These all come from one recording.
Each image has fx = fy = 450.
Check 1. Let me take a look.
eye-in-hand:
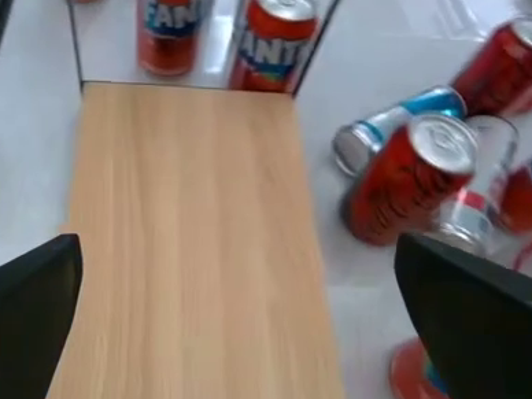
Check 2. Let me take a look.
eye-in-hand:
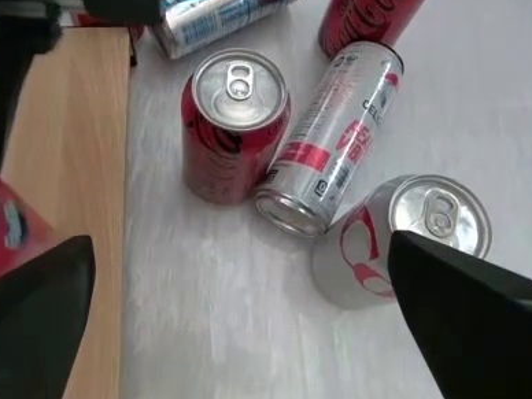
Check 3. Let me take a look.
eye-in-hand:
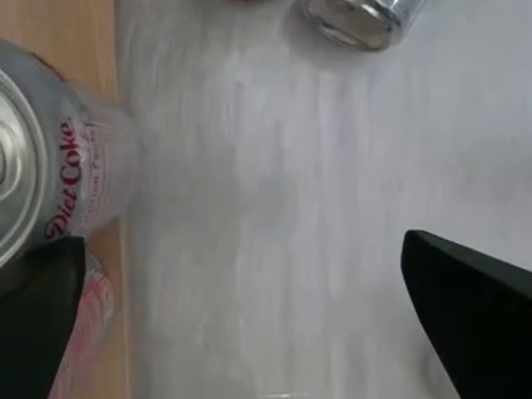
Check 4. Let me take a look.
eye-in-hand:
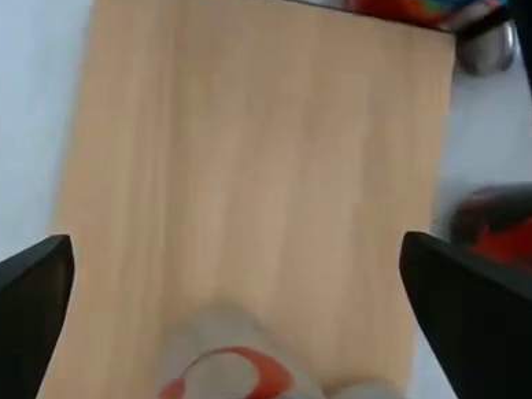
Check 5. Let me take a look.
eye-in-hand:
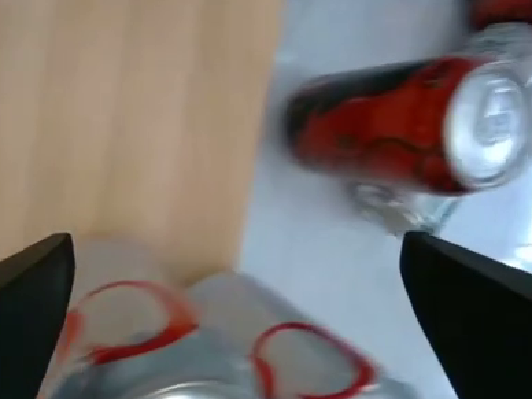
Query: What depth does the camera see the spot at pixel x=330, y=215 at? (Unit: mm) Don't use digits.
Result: Three hundred twenty-three millimetres
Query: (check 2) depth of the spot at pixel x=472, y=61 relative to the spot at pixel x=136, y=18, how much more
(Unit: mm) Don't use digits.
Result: Two hundred seventy-two millimetres
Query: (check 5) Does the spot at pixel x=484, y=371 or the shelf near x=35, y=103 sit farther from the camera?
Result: The shelf near x=35, y=103
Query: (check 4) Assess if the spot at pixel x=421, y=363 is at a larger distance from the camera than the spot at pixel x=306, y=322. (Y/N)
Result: Y
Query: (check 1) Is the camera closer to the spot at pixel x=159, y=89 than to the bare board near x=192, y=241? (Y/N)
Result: N
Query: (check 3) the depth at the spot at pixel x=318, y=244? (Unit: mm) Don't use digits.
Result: Two hundred seventy millimetres
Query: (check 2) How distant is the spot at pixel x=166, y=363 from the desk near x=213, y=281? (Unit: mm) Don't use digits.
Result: Sixty-six millimetres
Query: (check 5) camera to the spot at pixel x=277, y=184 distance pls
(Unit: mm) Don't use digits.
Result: Two hundred ninety-nine millimetres
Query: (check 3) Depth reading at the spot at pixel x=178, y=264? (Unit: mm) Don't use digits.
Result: Two hundred sixty millimetres
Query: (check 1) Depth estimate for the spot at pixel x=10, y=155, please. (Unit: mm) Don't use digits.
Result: Three hundred seventy-nine millimetres
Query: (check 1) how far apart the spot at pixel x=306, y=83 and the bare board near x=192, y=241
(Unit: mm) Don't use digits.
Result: Two hundred sixty-six millimetres
